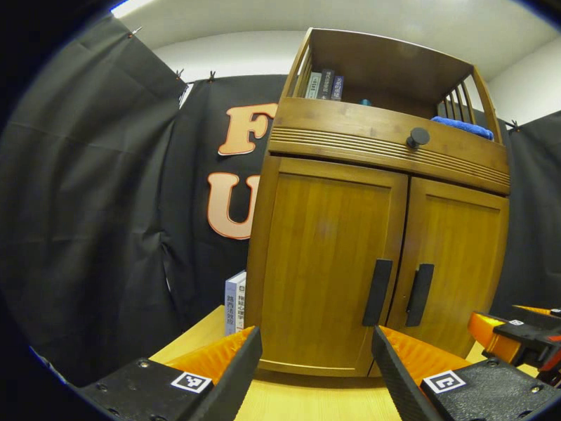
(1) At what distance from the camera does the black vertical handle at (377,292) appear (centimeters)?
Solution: About 33.8 centimeters from the camera.
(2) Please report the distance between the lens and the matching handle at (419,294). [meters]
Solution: It's about 0.315 meters away.
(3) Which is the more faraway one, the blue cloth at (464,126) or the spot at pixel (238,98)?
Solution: The spot at pixel (238,98), it's more distant.
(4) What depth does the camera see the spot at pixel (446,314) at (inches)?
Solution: I'd say 12.2 inches.
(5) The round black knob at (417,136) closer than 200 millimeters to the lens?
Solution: Nope.
